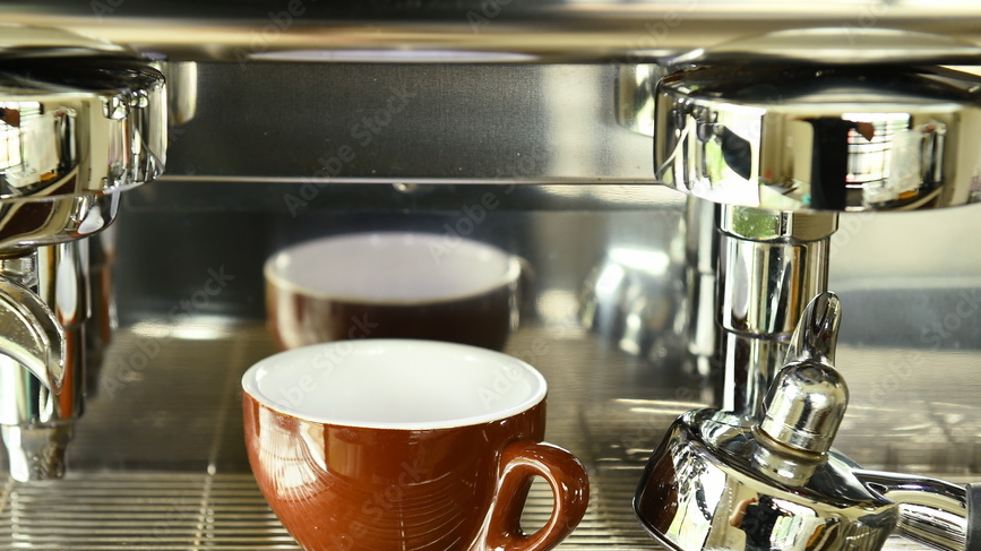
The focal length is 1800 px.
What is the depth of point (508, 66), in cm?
53.0
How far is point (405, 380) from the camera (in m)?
0.563
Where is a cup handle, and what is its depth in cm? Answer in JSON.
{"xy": [511, 504], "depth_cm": 50.9}
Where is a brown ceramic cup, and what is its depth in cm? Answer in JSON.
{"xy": [405, 455], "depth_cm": 49.5}
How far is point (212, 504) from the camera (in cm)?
57.7
